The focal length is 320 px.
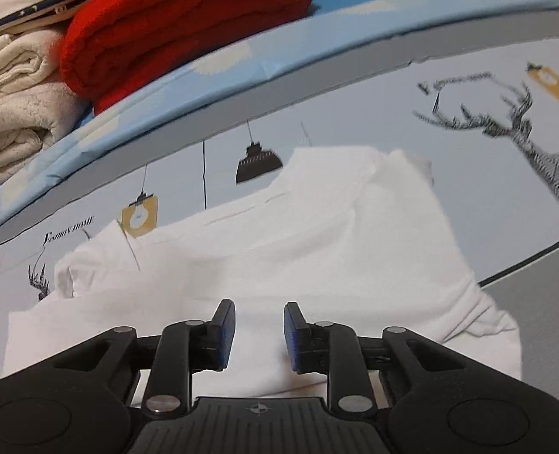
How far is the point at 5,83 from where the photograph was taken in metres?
0.548

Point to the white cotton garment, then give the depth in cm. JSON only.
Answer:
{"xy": [306, 245], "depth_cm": 29.8}

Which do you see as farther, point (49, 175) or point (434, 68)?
point (49, 175)

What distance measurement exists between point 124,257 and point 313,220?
221 millimetres

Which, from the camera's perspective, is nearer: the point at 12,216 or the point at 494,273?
the point at 494,273

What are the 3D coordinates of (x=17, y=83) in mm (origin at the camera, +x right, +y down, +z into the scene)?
(-644, -364, 558)

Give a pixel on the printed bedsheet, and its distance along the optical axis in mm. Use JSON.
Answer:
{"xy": [481, 114], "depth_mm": 321}

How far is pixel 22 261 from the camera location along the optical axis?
45.2 centimetres

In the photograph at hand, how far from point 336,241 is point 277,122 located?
0.208 meters

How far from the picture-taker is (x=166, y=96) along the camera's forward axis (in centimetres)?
55.2

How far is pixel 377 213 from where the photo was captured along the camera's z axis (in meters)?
0.291

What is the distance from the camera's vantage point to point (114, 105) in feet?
1.989

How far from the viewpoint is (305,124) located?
40.1 cm

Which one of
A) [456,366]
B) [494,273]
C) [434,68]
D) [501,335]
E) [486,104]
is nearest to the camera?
[456,366]

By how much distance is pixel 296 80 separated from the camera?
47.4 cm

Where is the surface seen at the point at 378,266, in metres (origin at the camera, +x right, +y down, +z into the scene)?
(0.083, 0.033, 0.262)

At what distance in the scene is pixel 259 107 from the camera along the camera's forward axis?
1.505 feet

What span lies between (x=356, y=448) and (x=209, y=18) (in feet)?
2.347

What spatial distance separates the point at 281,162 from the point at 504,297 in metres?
0.274
